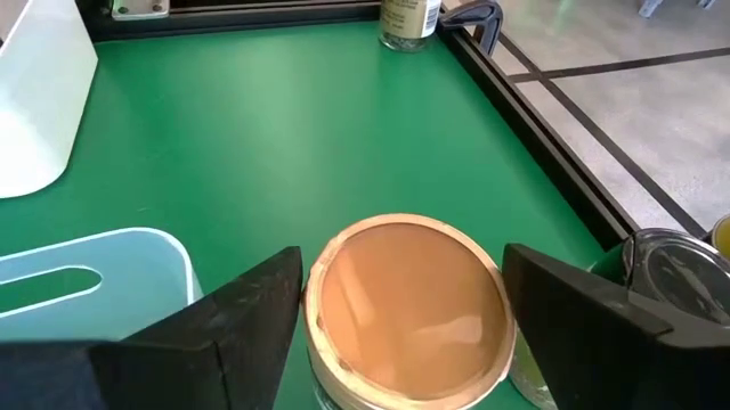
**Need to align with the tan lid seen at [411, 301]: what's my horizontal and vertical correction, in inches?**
Right: 0.1 inches / down: 0.4 inches

